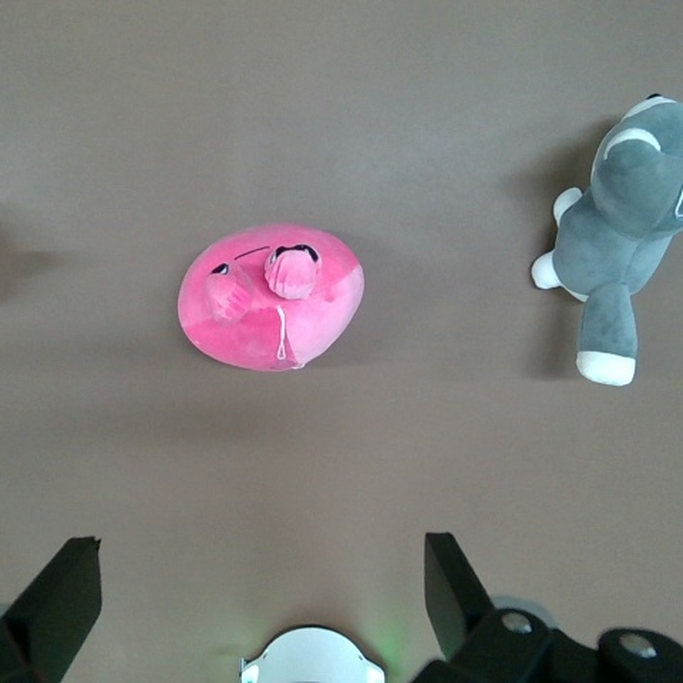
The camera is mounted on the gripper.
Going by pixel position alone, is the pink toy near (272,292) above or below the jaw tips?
above

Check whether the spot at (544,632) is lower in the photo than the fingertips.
yes

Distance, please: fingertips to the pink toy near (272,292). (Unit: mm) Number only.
340

